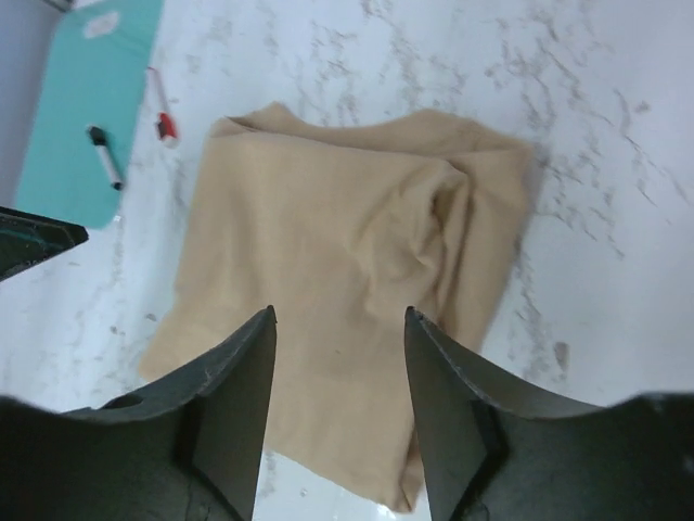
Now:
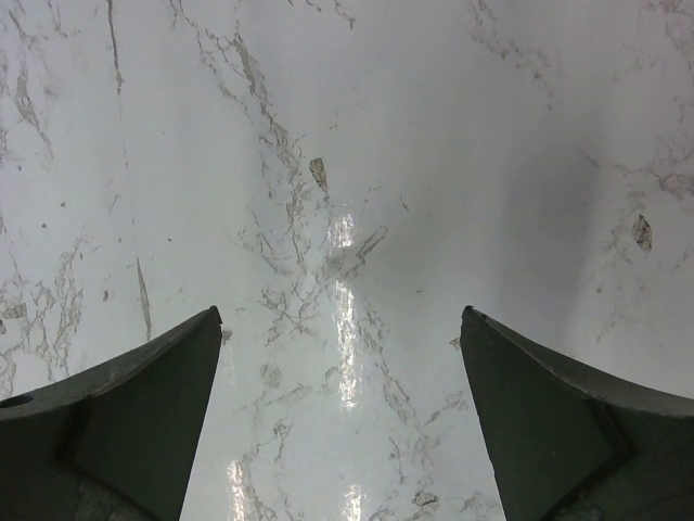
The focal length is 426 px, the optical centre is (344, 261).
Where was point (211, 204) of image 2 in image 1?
hidden
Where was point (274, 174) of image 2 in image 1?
[520, 342]
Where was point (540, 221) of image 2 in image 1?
out of view
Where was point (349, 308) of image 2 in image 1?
hidden
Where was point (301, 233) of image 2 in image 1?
hidden
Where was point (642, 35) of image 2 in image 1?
out of view
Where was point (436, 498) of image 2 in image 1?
out of view
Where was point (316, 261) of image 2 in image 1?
hidden
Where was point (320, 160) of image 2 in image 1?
[565, 345]
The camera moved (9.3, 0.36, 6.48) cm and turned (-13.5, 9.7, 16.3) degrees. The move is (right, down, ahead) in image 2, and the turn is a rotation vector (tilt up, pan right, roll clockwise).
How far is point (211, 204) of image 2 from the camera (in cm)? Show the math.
Same point in image 1: hidden, so can't triangulate
Depth by eye ≈ 21.2 cm
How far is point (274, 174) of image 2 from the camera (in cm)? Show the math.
Same point in image 1: (520, 342)
Lens distortion: small
Corrected for the turn = (520, 342) rotated by (13.5, -9.7, -16.3) degrees = (441, 201)
Parallax in x = 441 - 274 = 167 px
Pixels from centre = 441 - 344 = 97 px
Depth = (focal length × move right - pixels from centre × move ahead) / parallax = (426 × 9.3 - 97 × 6.48) / 167 = (3961.8 - 628.56) / 167 = 3333.24 / 167 = 20.0 cm
